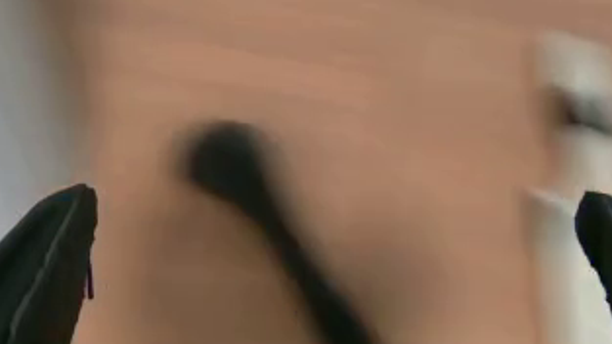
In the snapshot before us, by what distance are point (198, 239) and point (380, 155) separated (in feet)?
0.349

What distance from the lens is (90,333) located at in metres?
0.247

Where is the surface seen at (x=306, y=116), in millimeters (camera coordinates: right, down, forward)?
(0, -29, 344)

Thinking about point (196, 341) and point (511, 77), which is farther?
point (511, 77)

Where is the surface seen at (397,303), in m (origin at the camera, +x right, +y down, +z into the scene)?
(0.039, 0.057, 0.273)

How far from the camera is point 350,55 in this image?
1.255 ft

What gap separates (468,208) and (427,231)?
2.7cm

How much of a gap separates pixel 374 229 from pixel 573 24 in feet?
0.756

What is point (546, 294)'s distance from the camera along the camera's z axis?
0.278m

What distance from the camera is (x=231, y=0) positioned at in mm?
404

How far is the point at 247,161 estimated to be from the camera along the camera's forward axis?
12.32 inches

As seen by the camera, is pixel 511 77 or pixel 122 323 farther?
pixel 511 77

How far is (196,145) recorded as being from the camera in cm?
31.7

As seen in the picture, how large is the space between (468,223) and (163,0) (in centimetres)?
22.8

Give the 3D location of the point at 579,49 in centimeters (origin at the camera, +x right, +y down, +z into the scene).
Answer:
(17.1, -7.6, 41.0)

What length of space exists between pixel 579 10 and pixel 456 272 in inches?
9.72

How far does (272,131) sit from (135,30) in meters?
0.111

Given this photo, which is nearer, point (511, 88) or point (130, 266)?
point (130, 266)

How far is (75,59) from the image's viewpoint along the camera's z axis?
355 millimetres

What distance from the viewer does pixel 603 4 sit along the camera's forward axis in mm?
449

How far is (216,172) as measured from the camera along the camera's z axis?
30.4 centimetres
